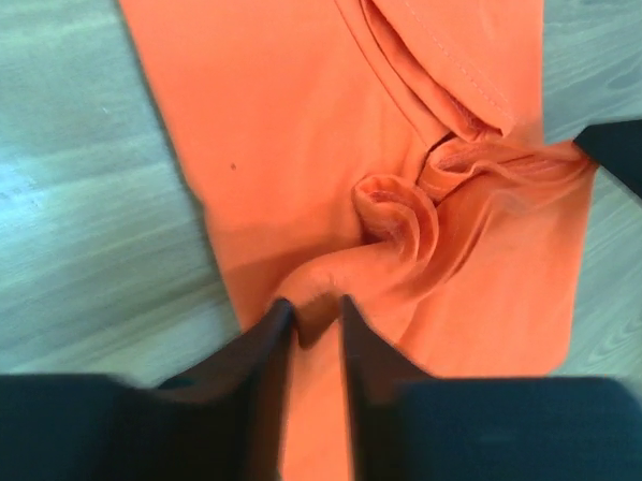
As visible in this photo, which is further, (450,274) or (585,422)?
(450,274)

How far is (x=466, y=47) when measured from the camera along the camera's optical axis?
0.618ft

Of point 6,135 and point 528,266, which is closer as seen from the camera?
point 6,135

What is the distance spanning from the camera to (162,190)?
167 millimetres

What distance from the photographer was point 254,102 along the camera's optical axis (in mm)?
170

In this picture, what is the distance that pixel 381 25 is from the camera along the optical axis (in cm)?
18.3

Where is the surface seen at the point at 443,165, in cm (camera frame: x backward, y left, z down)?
(-19.9, -5.9, -3.6)

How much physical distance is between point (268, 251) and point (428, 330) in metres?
0.098

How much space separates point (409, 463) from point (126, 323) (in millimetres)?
164

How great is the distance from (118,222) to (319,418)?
0.127 metres

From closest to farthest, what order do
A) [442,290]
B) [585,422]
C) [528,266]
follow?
[585,422]
[442,290]
[528,266]

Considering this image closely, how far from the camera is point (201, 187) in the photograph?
0.540ft

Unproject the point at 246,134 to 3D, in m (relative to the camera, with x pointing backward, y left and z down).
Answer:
(-0.169, 0.030, -0.042)

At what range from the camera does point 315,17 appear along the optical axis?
17.6 centimetres

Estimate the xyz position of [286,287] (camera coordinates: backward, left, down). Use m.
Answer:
(-0.175, 0.014, 0.019)

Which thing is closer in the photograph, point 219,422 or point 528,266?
point 219,422

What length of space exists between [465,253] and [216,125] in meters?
0.126

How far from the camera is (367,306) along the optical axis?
0.615 ft

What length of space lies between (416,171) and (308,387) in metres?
0.114

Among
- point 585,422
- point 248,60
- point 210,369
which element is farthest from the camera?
point 248,60

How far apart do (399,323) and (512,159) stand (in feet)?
0.327

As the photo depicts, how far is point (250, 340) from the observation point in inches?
3.89

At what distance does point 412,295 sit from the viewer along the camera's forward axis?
0.195 meters
